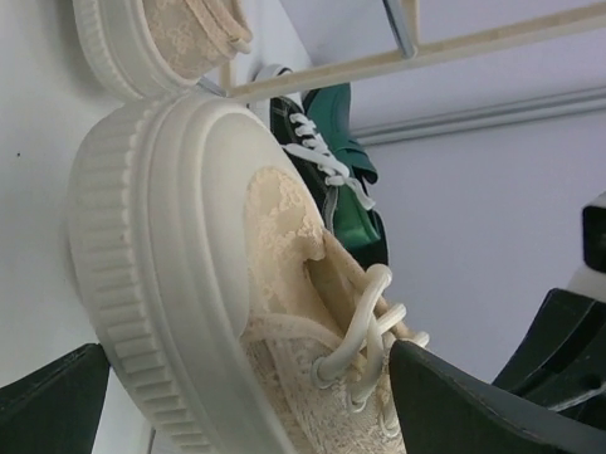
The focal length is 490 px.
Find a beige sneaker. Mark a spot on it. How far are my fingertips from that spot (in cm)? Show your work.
Where the fingertips would meet: pixel (245, 353), depth ≈ 14.9 cm
Beige sneaker: pixel (151, 40), depth ≈ 27.2 cm
Forward = object depth − fingertip depth = 27.2 − 14.9 = 12.3 cm
Right of the fingertips ≈ -5.2 cm
Down from the fingertips ≈ -15.8 cm
Total distance = √(forward² + right² + down²) = √(12.3² + (-5.2)² + (-15.8)²) = 20.7 cm
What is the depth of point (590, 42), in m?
0.68
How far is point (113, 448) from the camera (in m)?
0.34
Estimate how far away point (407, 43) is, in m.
0.35
